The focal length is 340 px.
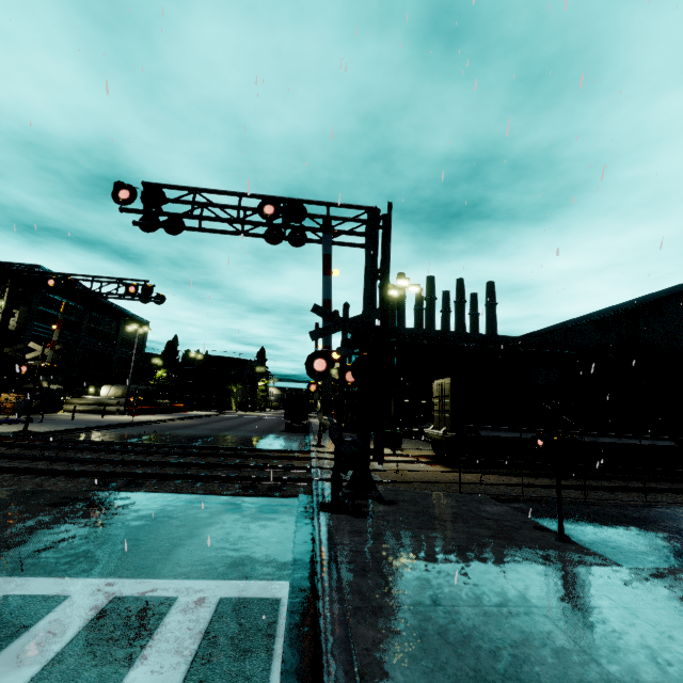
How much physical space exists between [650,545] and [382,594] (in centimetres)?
755

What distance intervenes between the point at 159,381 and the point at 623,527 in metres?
80.5

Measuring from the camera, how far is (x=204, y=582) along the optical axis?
5125 mm

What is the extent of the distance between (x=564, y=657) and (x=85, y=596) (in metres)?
5.86

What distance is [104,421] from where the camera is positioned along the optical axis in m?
29.6

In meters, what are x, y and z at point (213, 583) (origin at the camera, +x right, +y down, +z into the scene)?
(-1.91, 3.62, 5.11)

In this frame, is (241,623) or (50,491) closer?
(241,623)

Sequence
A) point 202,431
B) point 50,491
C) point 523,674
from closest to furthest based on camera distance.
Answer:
1. point 523,674
2. point 50,491
3. point 202,431

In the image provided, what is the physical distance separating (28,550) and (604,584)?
9375mm

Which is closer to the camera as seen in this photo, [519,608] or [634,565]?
[519,608]

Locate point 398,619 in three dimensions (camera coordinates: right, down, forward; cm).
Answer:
(68, 330, 405)

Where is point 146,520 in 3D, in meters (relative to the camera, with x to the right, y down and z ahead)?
(-4.29, 3.93, 7.52)

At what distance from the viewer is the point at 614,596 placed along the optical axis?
16.1 ft

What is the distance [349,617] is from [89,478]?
10.1 metres

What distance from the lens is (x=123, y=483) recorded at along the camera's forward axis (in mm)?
10070

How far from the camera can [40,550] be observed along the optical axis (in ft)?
19.1

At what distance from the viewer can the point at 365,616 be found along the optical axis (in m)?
4.07

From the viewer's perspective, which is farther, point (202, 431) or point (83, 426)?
point (202, 431)

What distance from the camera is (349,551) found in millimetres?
5887

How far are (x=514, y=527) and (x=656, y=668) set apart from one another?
4.30 m

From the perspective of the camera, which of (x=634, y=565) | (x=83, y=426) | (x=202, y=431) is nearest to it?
(x=634, y=565)

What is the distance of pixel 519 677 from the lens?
327 cm

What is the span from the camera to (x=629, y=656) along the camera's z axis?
3.64 m
